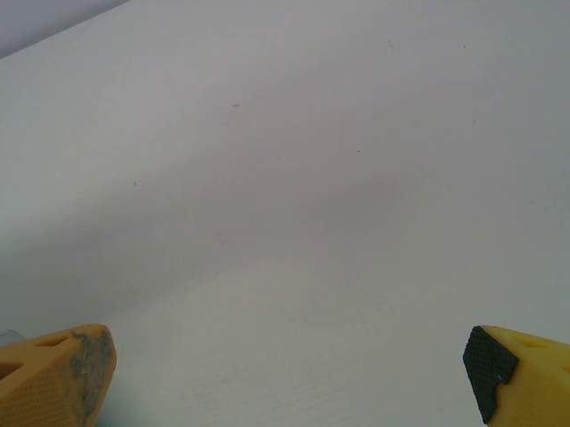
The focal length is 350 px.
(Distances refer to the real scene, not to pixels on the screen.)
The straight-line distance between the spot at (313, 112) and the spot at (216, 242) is 14.5 cm.
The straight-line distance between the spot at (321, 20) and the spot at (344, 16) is 2.4 cm.
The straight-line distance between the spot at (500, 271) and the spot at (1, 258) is 43.7 cm.
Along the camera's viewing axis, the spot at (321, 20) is 36.1 cm out.
